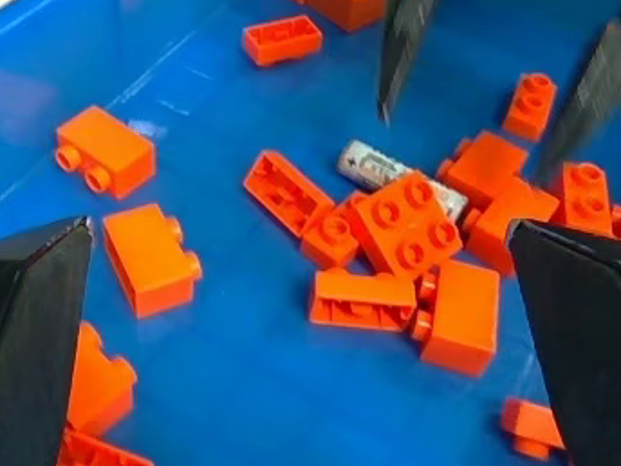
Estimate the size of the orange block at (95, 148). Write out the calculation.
True span ≈ 3.5 cm
Edge pixels: (61, 125), (145, 181)
Span in pixels = sqrt((145 - 61)^2 + (181 - 125)^2) = 101 px
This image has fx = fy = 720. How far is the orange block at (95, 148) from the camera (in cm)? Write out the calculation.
Depth = focal length * true span / span in pixels = 720 * 3.5 / 101 = 25.0 cm
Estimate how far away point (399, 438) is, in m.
0.20
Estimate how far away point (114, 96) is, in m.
0.28
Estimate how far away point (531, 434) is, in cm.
19.1
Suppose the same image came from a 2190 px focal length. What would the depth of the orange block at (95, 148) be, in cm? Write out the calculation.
Depth = focal length * true span / span in pixels = 2190 * 3.5 / 101 = 75.9 cm
